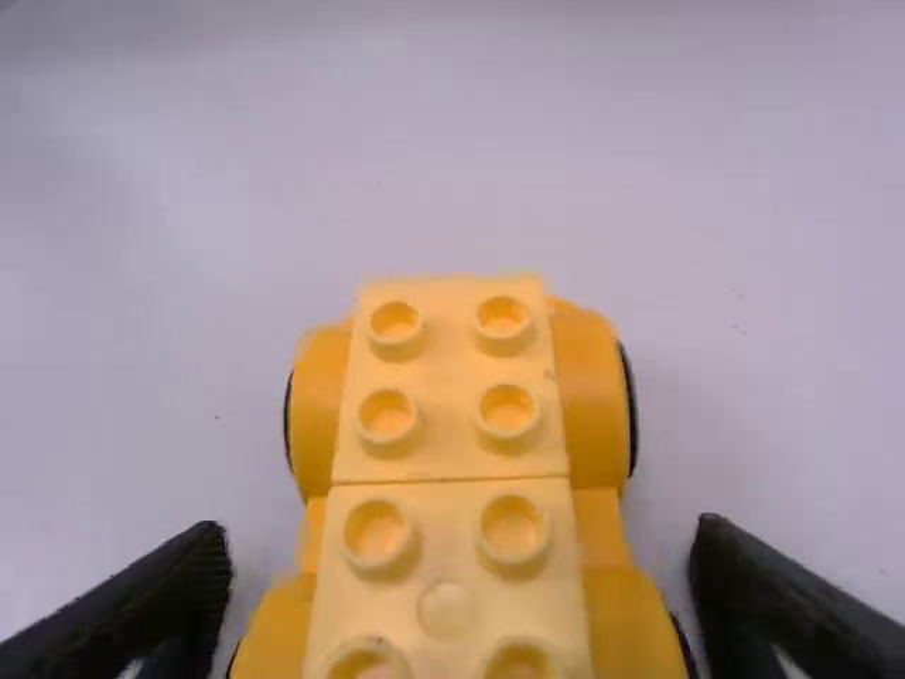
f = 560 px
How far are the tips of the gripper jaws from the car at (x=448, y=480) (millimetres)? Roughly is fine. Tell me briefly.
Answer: 28 millimetres.
